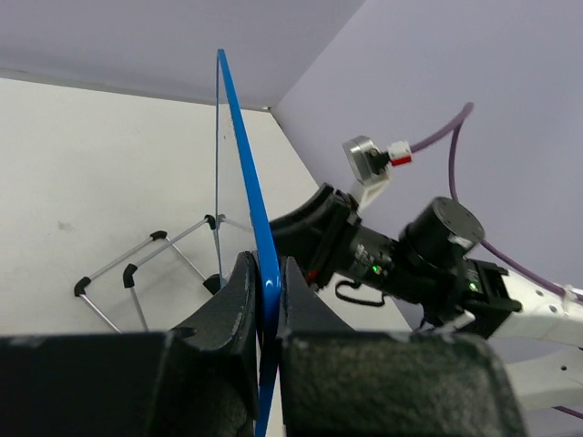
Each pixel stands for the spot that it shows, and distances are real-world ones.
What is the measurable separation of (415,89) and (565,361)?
23.66 inches

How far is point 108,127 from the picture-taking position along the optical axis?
597 mm

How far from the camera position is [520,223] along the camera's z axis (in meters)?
0.73

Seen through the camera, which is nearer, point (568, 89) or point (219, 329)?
point (219, 329)

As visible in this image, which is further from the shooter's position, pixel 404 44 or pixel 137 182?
pixel 404 44

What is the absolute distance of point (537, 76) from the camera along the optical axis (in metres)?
0.67

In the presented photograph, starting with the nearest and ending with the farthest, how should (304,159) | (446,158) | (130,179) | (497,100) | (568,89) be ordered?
(130,179) < (568,89) < (497,100) < (446,158) < (304,159)

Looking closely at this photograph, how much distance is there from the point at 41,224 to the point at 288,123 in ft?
2.38

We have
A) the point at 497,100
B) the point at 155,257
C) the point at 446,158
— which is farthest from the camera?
the point at 446,158

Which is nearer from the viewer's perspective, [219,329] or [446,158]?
[219,329]

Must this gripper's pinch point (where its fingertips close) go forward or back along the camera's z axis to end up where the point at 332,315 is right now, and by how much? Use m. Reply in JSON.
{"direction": "back", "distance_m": 0.064}

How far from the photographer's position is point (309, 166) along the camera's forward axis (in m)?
1.01

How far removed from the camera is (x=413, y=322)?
88.2 cm

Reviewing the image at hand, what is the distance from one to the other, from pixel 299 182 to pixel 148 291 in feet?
1.65

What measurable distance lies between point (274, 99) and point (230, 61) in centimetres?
23.5

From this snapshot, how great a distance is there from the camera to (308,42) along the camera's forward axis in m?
0.87

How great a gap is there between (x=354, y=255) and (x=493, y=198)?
1.799ft

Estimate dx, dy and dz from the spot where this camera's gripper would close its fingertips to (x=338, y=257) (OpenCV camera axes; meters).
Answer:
(0.052, 0.016, 0.198)

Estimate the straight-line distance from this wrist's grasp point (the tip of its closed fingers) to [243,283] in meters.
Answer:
0.04

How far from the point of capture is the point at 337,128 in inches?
37.08

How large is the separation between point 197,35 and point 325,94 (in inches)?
14.89

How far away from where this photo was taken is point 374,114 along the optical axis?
87.6 cm

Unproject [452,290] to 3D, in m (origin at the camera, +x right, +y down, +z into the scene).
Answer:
(0.162, 0.068, 0.355)

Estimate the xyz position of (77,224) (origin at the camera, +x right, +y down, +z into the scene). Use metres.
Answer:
(-0.281, 0.003, 0.471)

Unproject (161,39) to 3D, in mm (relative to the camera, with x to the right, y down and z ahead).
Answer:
(-236, -338, 655)

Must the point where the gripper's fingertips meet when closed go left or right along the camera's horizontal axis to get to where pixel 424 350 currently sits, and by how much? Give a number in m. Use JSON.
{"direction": "right", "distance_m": 0.018}

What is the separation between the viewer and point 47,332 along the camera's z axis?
15.07 inches
